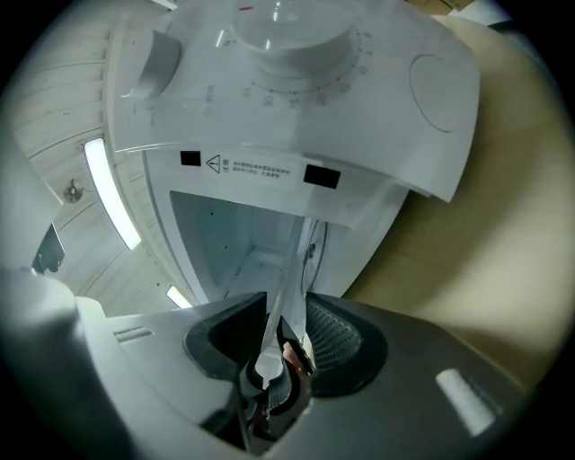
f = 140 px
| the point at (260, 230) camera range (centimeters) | 47.1 |
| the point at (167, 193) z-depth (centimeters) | 11.7 |
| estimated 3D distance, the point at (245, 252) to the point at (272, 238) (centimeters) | 10.7 |
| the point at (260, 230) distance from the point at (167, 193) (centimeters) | 35.9 |
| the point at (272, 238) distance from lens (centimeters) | 48.2 |
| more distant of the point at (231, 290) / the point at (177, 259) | point at (231, 290) |
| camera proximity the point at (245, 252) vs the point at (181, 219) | point at (181, 219) |
